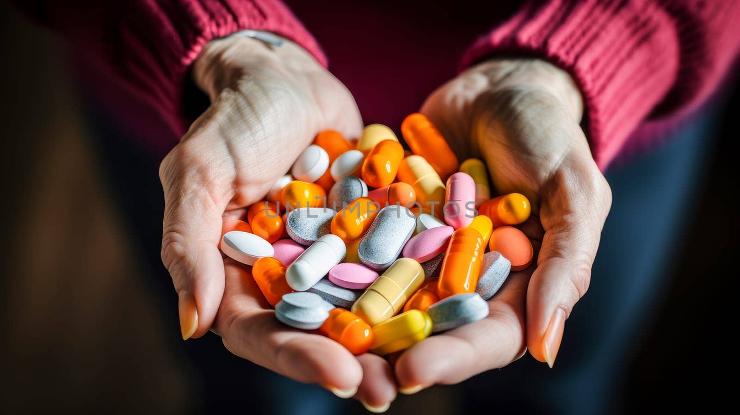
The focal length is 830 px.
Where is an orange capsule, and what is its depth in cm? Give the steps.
Position in the image: (461, 263)
Opposite edges: (446, 297), (473, 228)
Apparent size = √((473 − 446)² + (297 − 228)²) = 74 px
Physical size ≈ 2.2 cm
Distance from the camera = focal length × physical size ÷ apparent size = 830 × 2.2 ÷ 74 = 24.7 cm
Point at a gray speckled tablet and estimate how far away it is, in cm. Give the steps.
Position in the image: (386, 237)
Opposite edges: (367, 265), (405, 208)
Apparent size = √((405 − 367)² + (265 − 208)²) = 69 px
Physical size ≈ 2.2 cm
Distance from the camera = focal length × physical size ÷ apparent size = 830 × 2.2 ÷ 69 = 26.5 cm
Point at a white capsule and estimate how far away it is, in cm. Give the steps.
Position in the image: (315, 262)
Opposite edges: (288, 285), (341, 239)
Apparent size = √((341 − 288)² + (285 − 239)²) = 70 px
Physical size ≈ 2.1 cm
Distance from the camera = focal length × physical size ÷ apparent size = 830 × 2.1 ÷ 70 = 24.9 cm
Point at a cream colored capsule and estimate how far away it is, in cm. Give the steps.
Position in the image: (389, 291)
Opposite edges: (361, 318), (419, 263)
Apparent size = √((419 − 361)² + (318 − 263)²) = 80 px
Physical size ≈ 2.4 cm
Distance from the camera = focal length × physical size ÷ apparent size = 830 × 2.4 ÷ 80 = 24.9 cm
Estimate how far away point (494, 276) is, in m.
0.25
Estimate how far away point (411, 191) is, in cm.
28.2
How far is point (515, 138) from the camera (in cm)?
28.3
